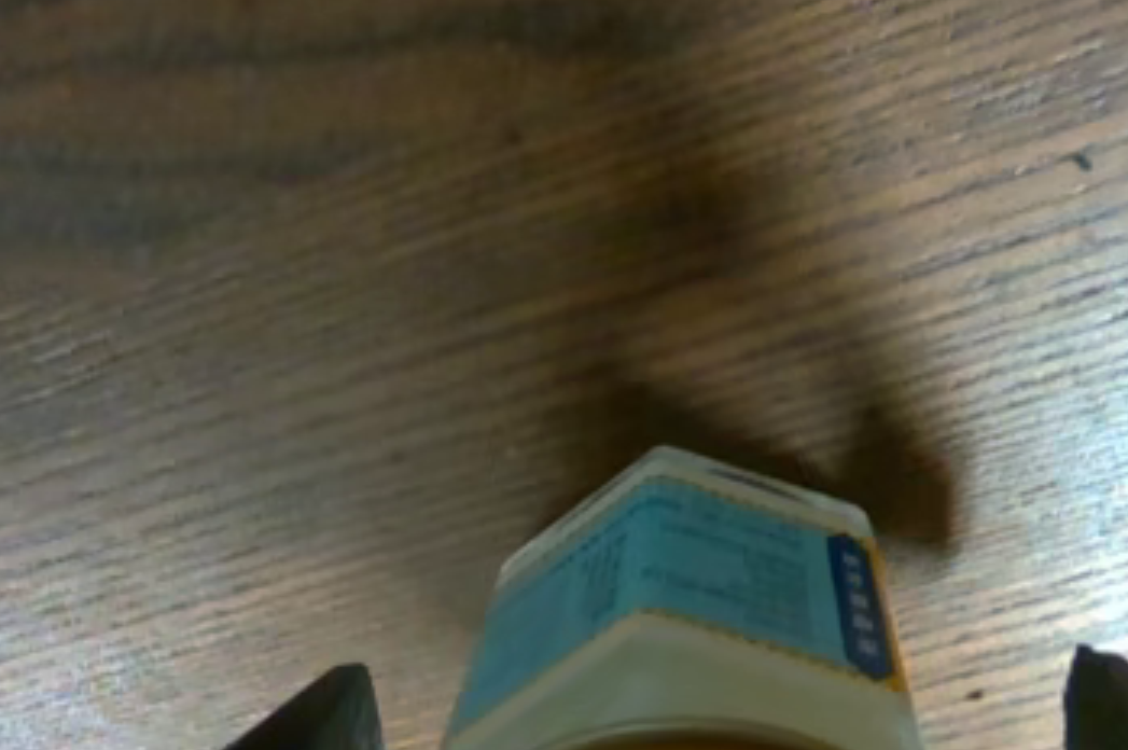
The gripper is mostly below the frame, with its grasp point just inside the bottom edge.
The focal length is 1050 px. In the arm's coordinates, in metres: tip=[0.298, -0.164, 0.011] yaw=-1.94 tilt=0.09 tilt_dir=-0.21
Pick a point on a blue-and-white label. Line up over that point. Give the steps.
Blue-and-white label: pixel (686, 554)
Going straight down, the gripper lands at: (684, 592)
Error right in the picture ≈ 0.001 m
Error up in the picture ≈ 0.017 m
Picture right, in the arm's axes = (cos(yaw), sin(yaw)) = (cos(-1.94), sin(-1.94)) = (-0.361, -0.933)
Picture up, in the arm's axes = (-sin(yaw), cos(yaw)) = (0.933, -0.361)
Move = error right * picture right + error up * picture up = 0.001 * (-0.361, -0.933) + 0.017 * (0.933, -0.361) = (0.016, -0.007) m
Target = tip + move = (0.298, -0.164) + (0.016, -0.007) = (0.314, -0.171) m
Length of the move = sqrt(0.016^2 + (-0.007)^2) = 0.017 m
Lined up to begin with (within 0.02 m)? 0.017 < 0.02, so yes
